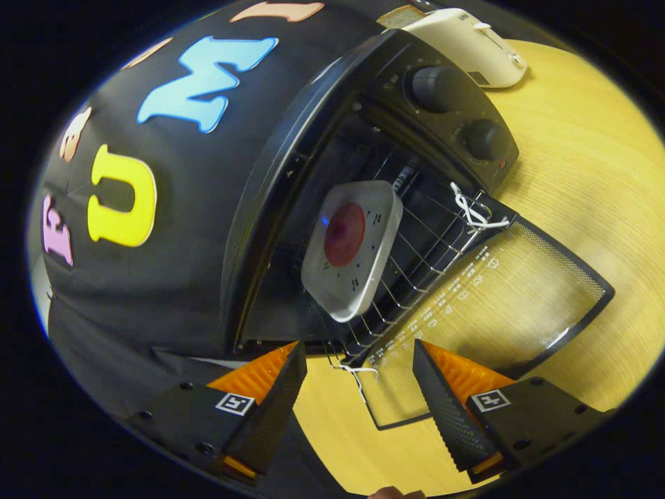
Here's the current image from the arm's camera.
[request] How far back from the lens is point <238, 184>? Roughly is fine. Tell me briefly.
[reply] Approximately 528 millimetres.
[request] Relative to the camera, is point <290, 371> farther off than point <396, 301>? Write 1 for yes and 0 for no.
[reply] 0
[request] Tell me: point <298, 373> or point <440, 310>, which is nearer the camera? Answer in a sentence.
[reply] Point <298, 373> is nearer.
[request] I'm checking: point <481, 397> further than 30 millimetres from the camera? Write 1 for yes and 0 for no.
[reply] 1
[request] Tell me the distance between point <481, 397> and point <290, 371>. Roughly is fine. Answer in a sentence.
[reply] My estimate is 101 millimetres.
